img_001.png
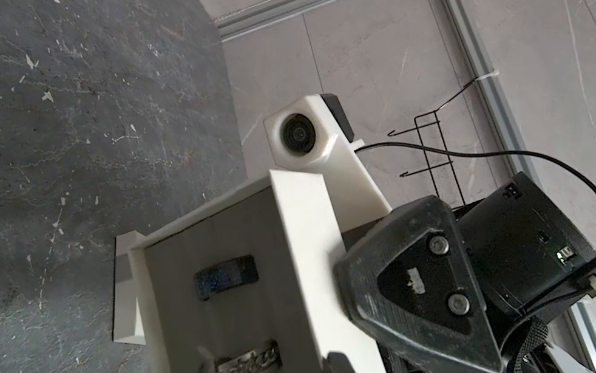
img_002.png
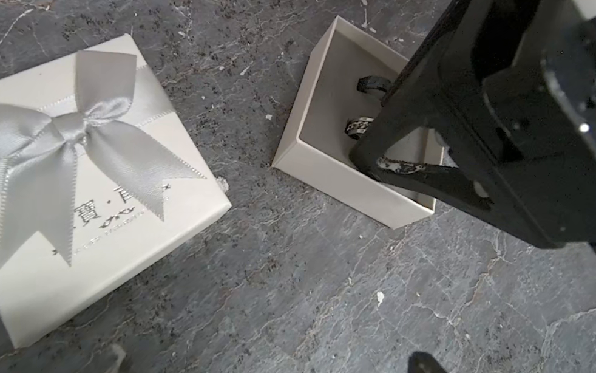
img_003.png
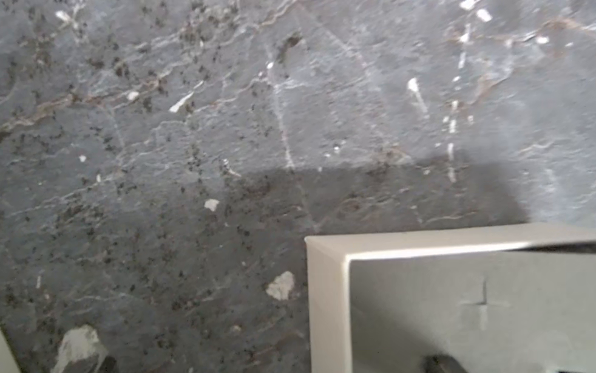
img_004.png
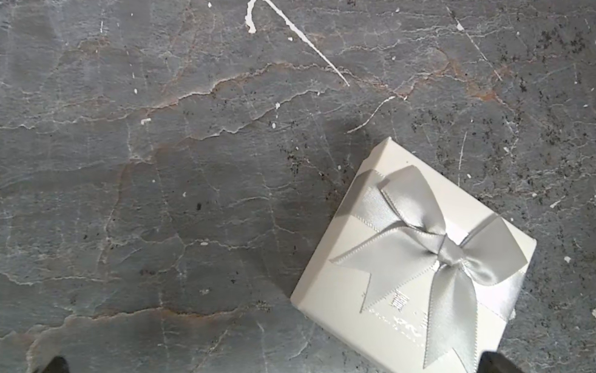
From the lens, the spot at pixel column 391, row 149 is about 17.2cm away.
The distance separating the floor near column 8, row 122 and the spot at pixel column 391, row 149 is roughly 16.7cm.
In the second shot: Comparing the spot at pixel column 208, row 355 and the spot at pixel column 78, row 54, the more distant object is the spot at pixel column 208, row 355.
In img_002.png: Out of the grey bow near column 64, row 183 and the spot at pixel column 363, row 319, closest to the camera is the grey bow near column 64, row 183.
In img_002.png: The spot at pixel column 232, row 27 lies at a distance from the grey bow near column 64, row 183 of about 12.4cm.
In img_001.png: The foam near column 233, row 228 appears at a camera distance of 11.9cm.
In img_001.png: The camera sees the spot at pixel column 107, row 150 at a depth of 34.2cm.
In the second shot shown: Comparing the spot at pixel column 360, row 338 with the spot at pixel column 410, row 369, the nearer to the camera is the spot at pixel column 410, row 369.
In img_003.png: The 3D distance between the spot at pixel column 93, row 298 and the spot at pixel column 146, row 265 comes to 1.4cm.
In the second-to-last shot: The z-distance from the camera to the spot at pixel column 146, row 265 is 10.2cm.
